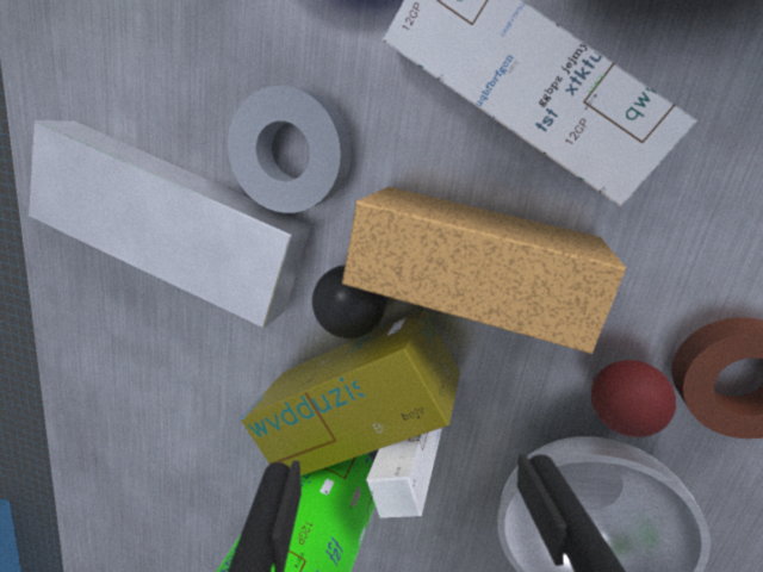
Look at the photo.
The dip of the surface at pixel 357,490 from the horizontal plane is 90°.
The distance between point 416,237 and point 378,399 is 0.09 meters.
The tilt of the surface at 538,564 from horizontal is 79°.
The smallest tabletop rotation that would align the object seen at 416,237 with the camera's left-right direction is 11°.
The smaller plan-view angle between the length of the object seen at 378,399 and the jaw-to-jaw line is 29°.
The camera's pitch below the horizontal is 67°.
